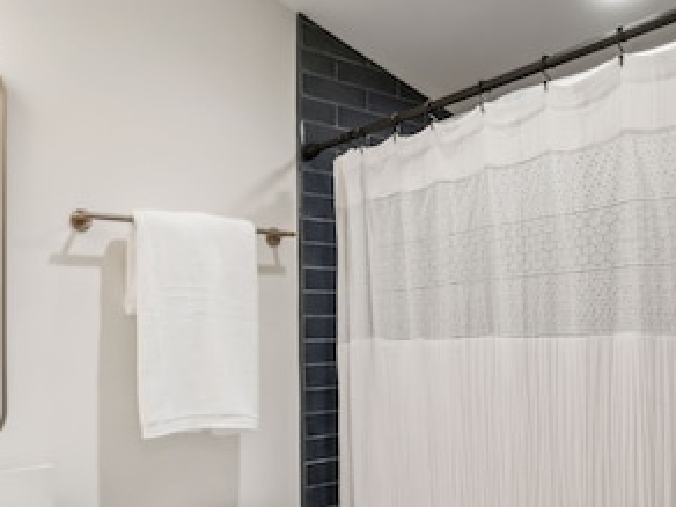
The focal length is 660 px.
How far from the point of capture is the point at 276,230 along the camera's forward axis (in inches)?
77.4

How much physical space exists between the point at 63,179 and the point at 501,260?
1052 mm

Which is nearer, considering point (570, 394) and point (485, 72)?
point (570, 394)

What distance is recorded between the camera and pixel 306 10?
2.13 metres

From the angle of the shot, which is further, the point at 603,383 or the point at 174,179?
the point at 174,179

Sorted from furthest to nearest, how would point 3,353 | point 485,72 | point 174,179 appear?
1. point 485,72
2. point 174,179
3. point 3,353

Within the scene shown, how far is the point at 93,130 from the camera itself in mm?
1625

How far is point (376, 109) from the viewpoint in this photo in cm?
234

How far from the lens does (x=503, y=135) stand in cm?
167

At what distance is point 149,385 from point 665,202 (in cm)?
113

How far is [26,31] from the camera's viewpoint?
5.04ft

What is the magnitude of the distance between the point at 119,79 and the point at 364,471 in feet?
4.17

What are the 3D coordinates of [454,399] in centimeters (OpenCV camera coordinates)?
(28, 37, 171)

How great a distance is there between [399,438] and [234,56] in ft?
3.85

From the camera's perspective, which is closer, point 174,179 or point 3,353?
point 3,353

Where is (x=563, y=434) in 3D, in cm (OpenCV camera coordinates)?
(47, 39, 151)

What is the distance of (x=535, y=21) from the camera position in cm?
210

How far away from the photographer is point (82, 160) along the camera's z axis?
1.59 m

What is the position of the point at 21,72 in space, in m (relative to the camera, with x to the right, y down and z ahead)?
(-0.75, -0.43, 1.51)

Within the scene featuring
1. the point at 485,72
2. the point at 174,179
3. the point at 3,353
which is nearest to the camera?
the point at 3,353

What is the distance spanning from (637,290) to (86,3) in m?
1.41

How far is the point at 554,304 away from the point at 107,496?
1138mm

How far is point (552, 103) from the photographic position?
1587 mm
